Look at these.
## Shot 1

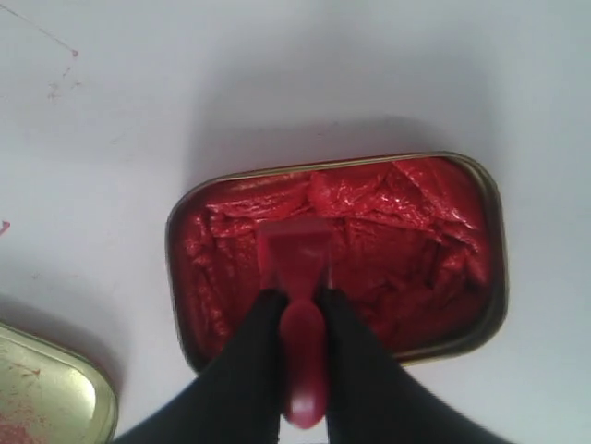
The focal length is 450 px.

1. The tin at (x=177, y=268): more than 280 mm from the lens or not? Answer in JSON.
{"answer": false}
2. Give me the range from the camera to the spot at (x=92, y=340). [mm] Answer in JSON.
{"answer_mm": 188}
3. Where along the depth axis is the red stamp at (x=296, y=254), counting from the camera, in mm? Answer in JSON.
{"answer_mm": 120}
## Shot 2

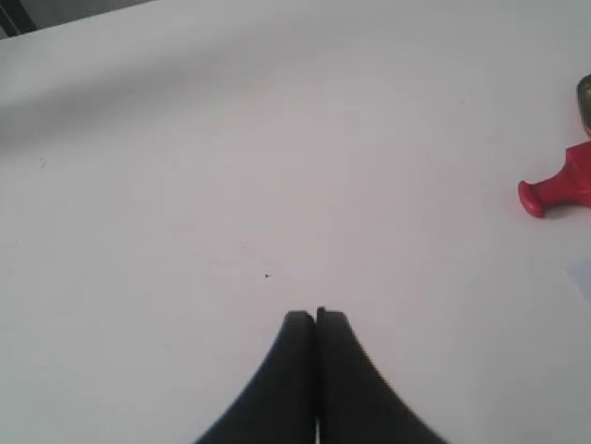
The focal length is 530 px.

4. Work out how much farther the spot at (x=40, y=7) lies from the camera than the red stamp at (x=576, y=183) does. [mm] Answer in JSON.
{"answer_mm": 547}
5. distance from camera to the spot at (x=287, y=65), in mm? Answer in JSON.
{"answer_mm": 514}
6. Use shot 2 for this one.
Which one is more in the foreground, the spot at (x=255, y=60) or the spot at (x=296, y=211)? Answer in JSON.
{"answer": "spot at (x=296, y=211)"}
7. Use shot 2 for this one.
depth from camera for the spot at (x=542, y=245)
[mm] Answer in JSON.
{"answer_mm": 307}
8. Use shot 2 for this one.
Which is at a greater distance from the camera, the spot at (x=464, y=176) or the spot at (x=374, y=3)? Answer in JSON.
{"answer": "spot at (x=374, y=3)"}
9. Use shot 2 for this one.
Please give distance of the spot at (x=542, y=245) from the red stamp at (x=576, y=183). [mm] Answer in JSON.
{"answer_mm": 44}
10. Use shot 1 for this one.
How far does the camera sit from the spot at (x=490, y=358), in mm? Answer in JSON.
{"answer_mm": 208}
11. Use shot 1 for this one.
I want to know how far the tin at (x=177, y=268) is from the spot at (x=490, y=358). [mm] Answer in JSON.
{"answer_mm": 146}
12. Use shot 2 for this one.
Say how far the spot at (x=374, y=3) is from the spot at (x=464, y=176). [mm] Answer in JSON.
{"answer_mm": 293}
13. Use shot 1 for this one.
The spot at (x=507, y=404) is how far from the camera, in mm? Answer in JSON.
{"answer_mm": 210}
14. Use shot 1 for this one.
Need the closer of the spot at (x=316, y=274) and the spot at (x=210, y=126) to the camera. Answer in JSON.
{"answer": "spot at (x=316, y=274)"}
